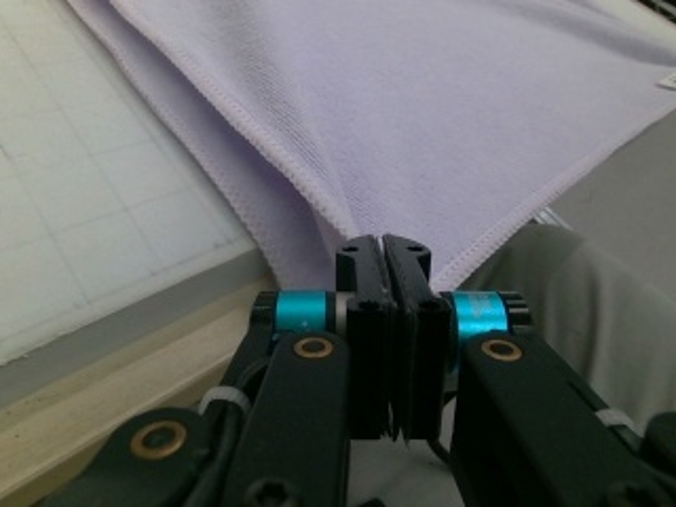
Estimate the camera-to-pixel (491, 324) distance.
Depth: 8.2 centimetres.

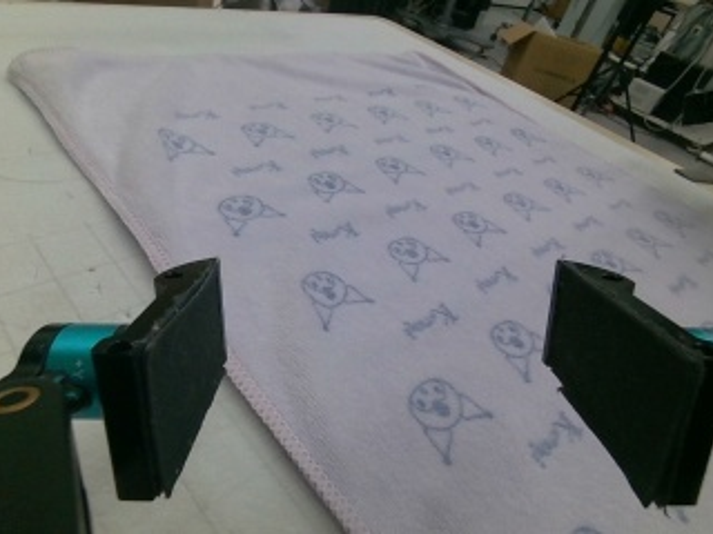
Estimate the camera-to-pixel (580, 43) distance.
Depth: 260.9 centimetres.

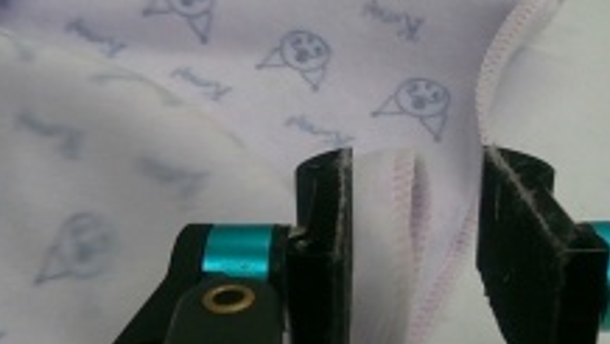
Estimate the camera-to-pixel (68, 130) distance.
Depth: 18.7 centimetres.

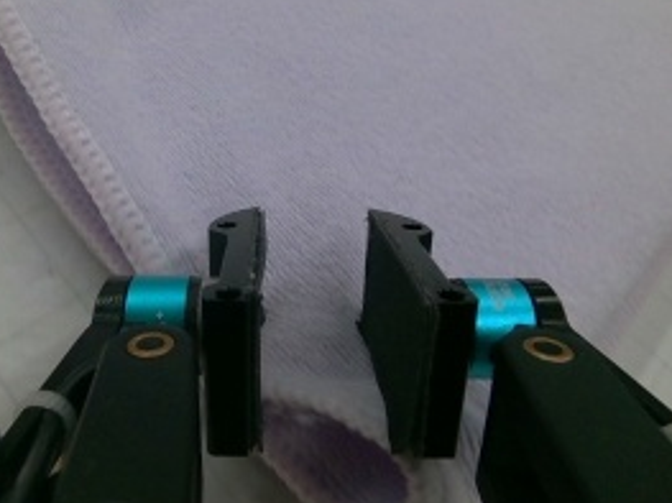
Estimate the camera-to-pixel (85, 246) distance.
Depth: 11.1 centimetres.

